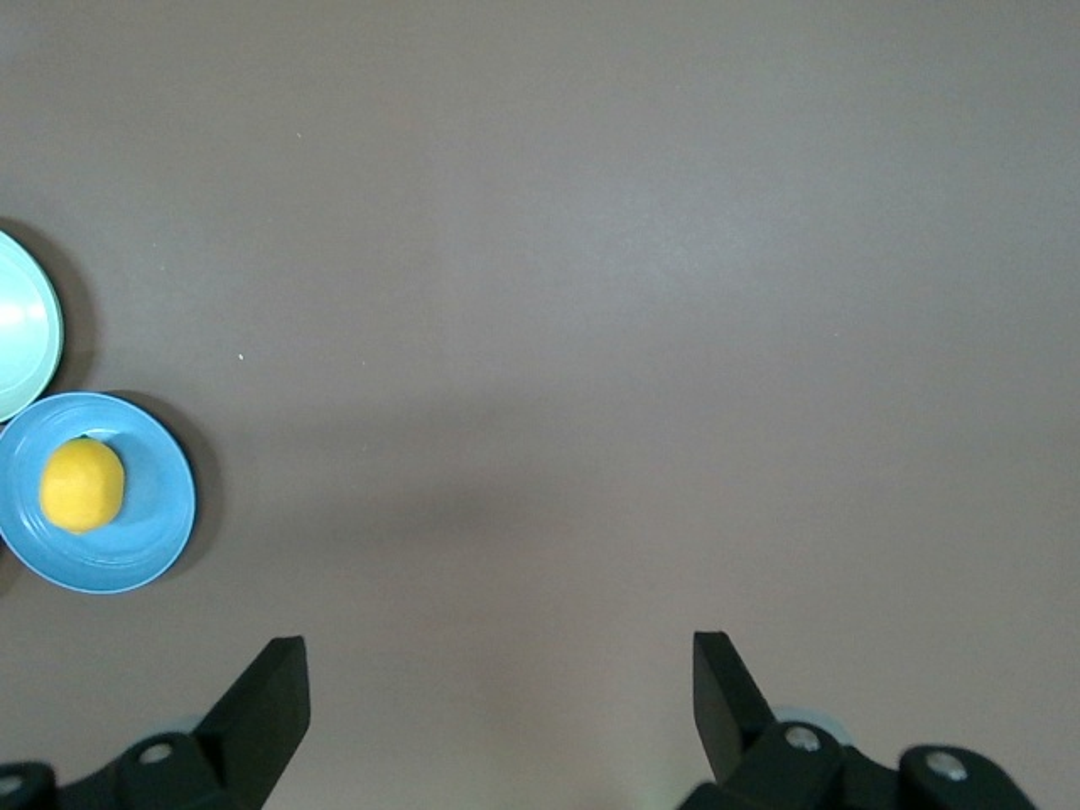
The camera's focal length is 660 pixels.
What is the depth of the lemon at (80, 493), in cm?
59.8
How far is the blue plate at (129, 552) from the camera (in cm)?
65.3
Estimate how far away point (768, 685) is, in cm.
65.6
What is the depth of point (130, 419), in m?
0.614
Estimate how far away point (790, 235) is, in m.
0.585
